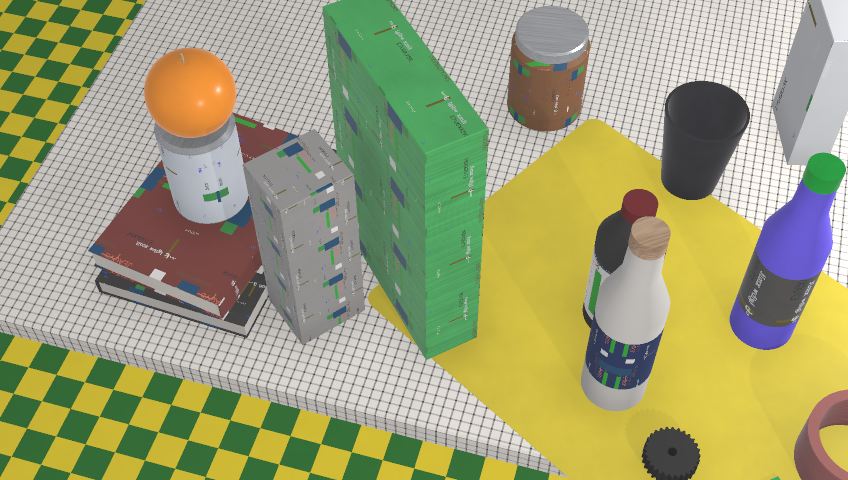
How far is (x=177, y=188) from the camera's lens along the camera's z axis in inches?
42.96

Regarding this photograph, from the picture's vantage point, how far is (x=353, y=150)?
1.035 m

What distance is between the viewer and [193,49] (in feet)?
3.341

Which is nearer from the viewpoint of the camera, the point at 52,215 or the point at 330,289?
the point at 330,289

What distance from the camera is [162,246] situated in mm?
1112

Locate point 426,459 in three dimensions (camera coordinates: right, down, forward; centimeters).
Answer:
(0.4, 36.4, 191.6)

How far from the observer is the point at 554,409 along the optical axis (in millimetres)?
1055

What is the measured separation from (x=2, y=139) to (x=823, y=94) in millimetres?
1741

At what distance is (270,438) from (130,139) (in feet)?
2.680

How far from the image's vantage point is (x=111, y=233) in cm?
112.2

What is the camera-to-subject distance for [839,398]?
1.006m

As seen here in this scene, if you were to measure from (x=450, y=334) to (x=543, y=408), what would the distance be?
0.109 m

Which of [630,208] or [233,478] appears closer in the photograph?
[630,208]

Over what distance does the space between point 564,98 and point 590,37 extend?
0.166 m

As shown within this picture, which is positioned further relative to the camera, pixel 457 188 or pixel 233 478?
pixel 233 478

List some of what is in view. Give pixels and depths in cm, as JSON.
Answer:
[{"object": "cup", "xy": [702, 119], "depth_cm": 119.2}]

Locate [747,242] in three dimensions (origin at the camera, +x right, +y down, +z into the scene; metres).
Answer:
(0.328, 0.003, 1.169)

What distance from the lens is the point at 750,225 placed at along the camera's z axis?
1182mm
